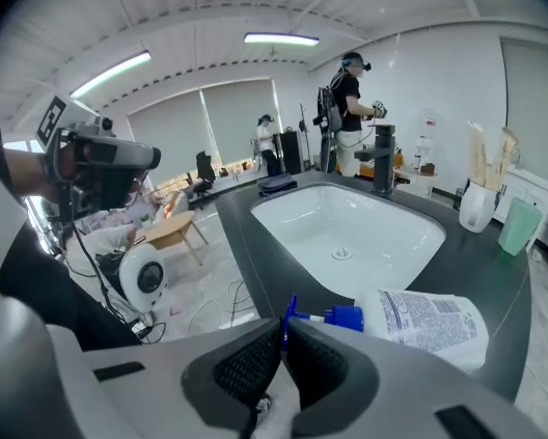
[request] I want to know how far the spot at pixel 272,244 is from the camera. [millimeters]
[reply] I'd say 270 mm.
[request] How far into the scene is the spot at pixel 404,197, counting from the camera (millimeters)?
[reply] Maybe 339 mm.
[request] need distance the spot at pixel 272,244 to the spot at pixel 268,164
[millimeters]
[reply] My estimate is 3311 mm.
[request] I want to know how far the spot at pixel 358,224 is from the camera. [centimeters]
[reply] The spot at pixel 358,224 sits about 42 cm away.
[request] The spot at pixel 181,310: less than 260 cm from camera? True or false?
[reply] true
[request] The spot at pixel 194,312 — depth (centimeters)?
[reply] The camera is 101 cm from the spot at pixel 194,312.
